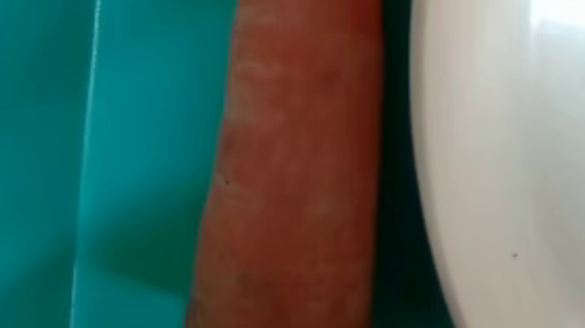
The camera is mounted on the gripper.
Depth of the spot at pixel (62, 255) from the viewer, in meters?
~0.114 meters
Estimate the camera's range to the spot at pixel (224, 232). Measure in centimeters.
~8.2 centimeters
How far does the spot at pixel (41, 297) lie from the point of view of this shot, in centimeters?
~11.3 centimeters
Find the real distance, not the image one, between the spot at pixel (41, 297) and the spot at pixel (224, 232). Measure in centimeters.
~4.8 centimeters
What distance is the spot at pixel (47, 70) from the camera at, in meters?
~0.104 meters
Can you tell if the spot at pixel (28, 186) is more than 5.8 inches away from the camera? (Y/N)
N
